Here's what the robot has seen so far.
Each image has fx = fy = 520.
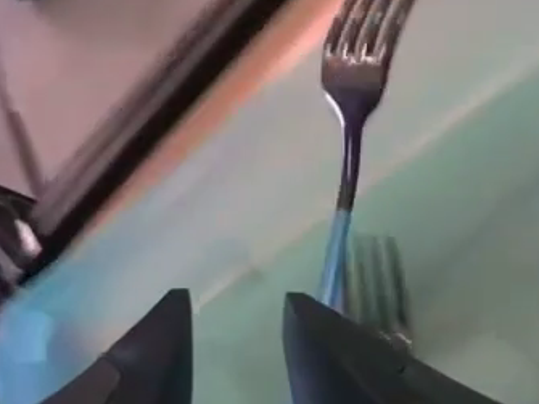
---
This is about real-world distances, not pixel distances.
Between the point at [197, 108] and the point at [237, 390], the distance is 13.5 cm.
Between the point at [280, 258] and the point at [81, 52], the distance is 187.1 cm.
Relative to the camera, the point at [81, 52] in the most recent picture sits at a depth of 184.4 cm.
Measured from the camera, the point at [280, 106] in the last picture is 22.5 cm away.
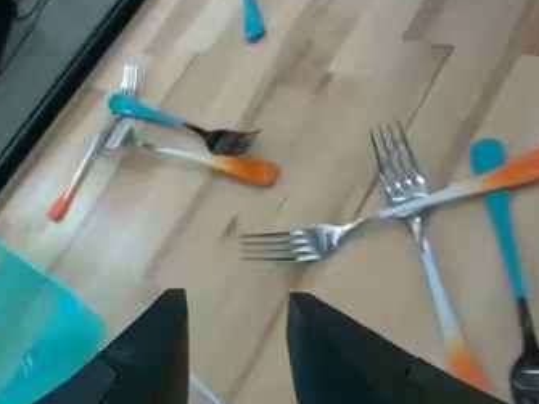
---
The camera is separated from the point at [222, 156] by 43.0 cm.
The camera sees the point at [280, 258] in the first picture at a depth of 20.2 cm.
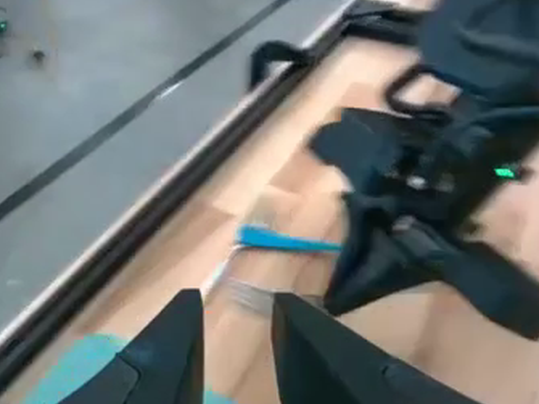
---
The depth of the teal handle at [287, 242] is 45.3 cm.
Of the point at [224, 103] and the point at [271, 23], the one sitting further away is the point at [271, 23].
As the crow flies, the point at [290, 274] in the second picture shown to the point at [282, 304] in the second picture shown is 2.3 cm.
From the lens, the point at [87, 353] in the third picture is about 29.5 cm away.
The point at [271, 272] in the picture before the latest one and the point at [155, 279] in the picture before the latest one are 9.5 cm apart.
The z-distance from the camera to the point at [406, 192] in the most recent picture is 30.9 cm.
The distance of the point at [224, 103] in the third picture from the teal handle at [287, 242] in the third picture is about 180.0 cm.
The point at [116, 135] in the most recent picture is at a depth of 200.6 cm.
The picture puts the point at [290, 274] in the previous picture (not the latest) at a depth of 36.4 cm.
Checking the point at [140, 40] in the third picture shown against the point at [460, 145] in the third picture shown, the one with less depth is the point at [460, 145] in the third picture shown.
